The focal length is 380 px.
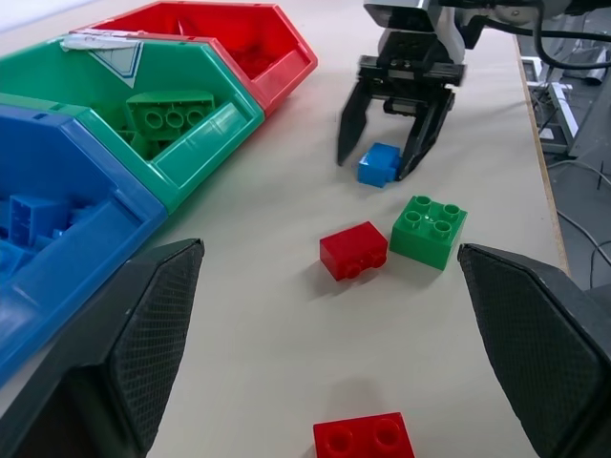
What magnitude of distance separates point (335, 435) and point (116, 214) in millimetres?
146

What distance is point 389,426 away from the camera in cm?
12.6

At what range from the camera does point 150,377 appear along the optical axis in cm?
6.7

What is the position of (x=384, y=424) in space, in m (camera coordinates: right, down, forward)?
(0.027, 0.066, 0.127)

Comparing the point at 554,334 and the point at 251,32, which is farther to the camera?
the point at 251,32

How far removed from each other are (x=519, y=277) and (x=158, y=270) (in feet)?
0.239

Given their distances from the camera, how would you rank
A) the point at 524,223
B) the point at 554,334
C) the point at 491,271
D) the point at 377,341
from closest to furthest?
the point at 554,334, the point at 491,271, the point at 377,341, the point at 524,223

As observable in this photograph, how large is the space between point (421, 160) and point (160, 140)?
193mm

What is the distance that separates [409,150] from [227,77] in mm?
140

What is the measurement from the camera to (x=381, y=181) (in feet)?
0.824

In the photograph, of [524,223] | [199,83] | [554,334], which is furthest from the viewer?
[199,83]

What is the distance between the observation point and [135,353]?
0.062 metres

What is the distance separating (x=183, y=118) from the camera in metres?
0.276

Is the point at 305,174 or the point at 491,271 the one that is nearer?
the point at 491,271

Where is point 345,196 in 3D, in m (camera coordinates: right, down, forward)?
(0.027, -0.023, 0.249)

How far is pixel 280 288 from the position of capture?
7.72 inches

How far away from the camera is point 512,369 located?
76 mm

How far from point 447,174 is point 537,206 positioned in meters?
0.059

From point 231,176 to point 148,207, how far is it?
0.081 m

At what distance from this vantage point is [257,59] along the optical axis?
1.209 ft

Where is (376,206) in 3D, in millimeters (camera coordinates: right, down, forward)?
(46, -15, 240)

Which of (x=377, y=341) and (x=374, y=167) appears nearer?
(x=377, y=341)

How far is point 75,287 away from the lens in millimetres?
164
